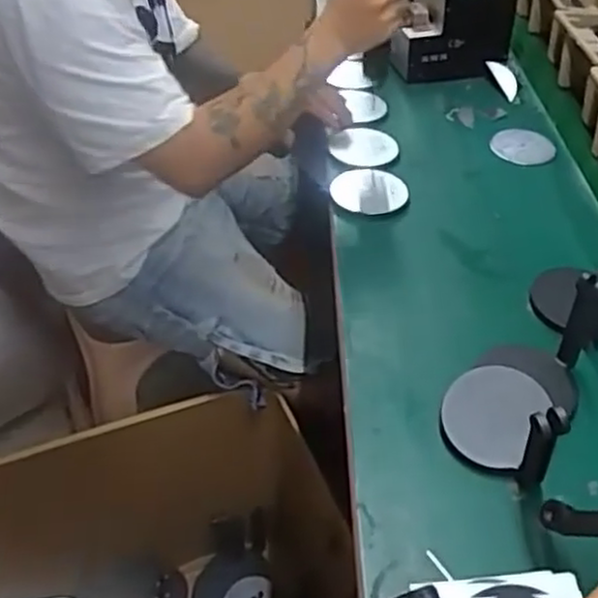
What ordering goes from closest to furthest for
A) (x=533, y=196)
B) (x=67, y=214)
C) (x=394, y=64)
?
(x=533, y=196) < (x=67, y=214) < (x=394, y=64)

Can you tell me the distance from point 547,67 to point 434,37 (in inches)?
9.78

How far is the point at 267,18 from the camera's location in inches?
59.03

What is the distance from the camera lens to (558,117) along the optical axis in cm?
109.8

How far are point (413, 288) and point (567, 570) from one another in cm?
36.2

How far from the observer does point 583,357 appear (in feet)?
2.26

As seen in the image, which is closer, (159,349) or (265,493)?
(159,349)

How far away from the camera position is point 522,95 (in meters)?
1.10

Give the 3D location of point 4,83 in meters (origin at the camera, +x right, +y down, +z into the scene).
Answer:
(-0.347, -0.258, 0.897)

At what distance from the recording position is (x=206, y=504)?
4.213 feet

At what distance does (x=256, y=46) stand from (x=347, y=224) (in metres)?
0.84

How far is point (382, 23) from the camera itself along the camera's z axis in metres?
0.83

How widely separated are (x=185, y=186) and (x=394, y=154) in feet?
0.94

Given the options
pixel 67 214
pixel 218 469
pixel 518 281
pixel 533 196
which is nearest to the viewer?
pixel 518 281

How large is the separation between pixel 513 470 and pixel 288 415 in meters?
0.49

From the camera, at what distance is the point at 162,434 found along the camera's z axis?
4.058 feet

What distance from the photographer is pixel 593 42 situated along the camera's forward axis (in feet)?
3.37

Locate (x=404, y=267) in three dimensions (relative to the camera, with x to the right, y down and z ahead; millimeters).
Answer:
(123, -36, 827)

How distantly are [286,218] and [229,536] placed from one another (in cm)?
57.6

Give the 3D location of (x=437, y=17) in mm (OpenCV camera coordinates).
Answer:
(221, -452, 1104)

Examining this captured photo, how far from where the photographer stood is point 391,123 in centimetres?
103.5

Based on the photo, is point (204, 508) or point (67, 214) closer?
point (67, 214)
